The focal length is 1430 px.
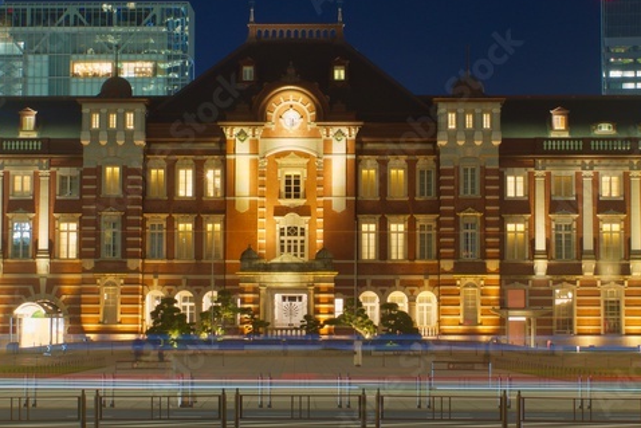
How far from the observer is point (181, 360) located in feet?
212

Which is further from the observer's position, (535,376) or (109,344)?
(109,344)

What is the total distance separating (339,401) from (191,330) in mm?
36834

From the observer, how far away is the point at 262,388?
4628cm

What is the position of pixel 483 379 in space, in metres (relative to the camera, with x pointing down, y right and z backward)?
(5.85, 5.78, -51.35)

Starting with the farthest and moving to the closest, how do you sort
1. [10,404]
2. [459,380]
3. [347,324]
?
[347,324] → [459,380] → [10,404]

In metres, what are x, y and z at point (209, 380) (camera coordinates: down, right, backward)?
(5.89, -3.93, -51.13)

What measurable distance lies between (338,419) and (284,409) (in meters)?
3.44

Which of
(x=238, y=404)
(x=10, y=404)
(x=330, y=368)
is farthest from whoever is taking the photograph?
(x=330, y=368)

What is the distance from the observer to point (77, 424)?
33812 millimetres

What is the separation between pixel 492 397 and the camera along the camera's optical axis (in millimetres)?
36310

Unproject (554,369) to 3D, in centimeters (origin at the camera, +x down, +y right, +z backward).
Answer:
(593, 893, -5530)

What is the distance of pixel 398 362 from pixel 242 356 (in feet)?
31.0

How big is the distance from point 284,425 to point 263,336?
147 feet

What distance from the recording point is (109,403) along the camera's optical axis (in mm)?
39297

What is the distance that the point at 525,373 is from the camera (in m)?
54.1

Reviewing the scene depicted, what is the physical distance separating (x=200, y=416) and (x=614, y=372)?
75.6 ft

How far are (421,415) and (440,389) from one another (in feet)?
27.1

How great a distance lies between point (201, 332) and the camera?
7387 cm

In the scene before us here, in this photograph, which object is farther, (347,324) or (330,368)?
(347,324)

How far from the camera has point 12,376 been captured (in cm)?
5161

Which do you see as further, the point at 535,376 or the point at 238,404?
the point at 535,376

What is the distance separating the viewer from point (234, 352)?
2813 inches
